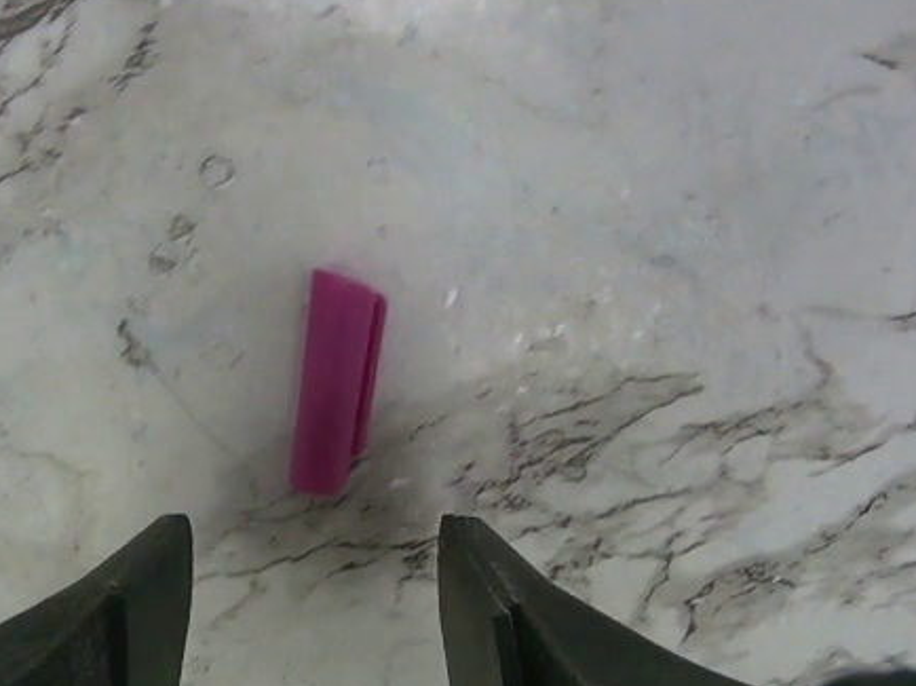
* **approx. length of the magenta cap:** 1.7 inches
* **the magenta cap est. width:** 0.6 inches
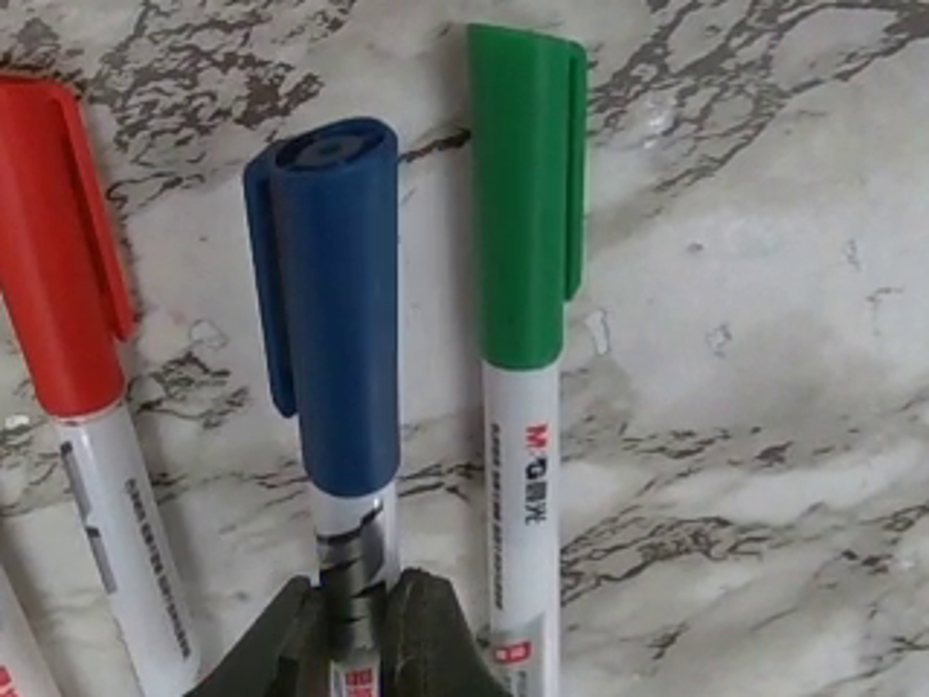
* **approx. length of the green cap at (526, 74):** 1.6 inches
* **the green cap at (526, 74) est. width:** 0.5 inches
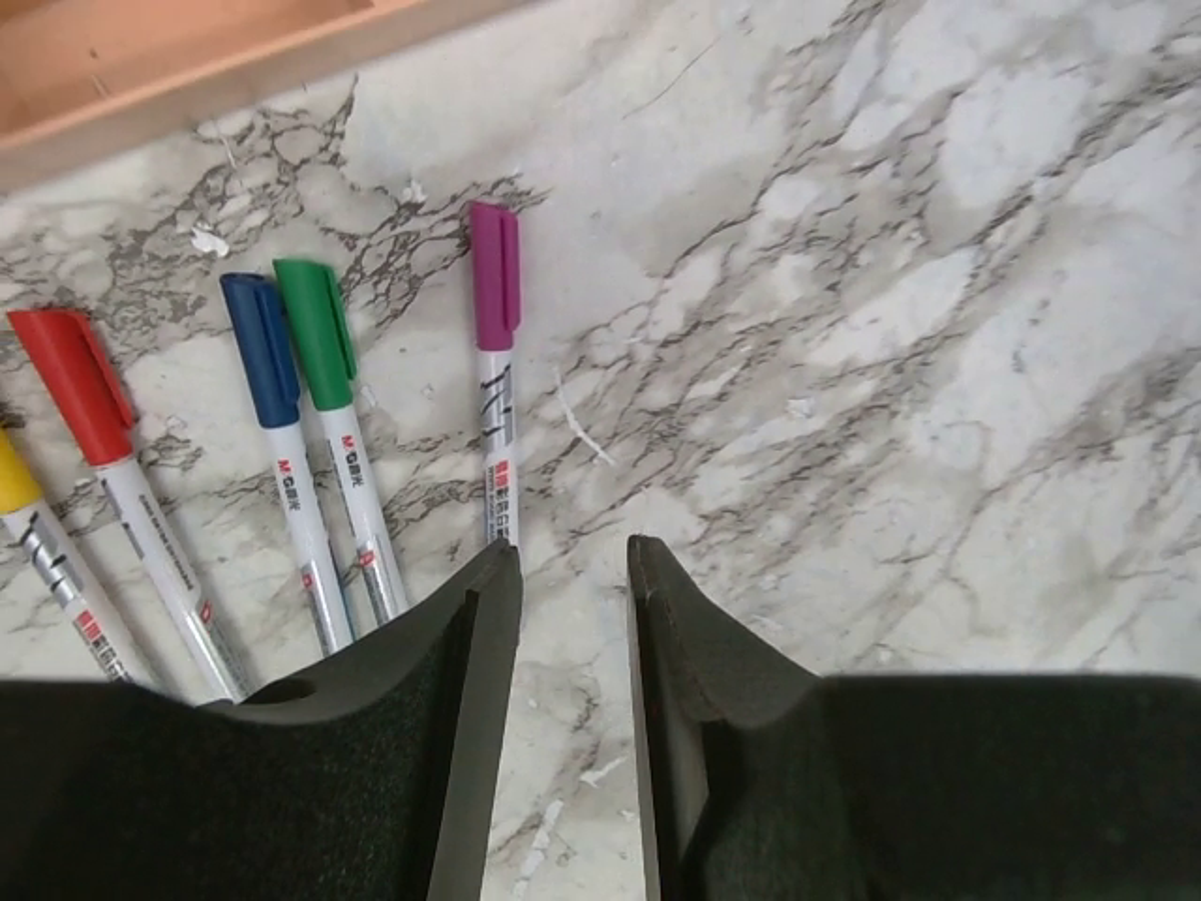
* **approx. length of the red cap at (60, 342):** 1.6 inches
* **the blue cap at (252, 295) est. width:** 0.5 inches
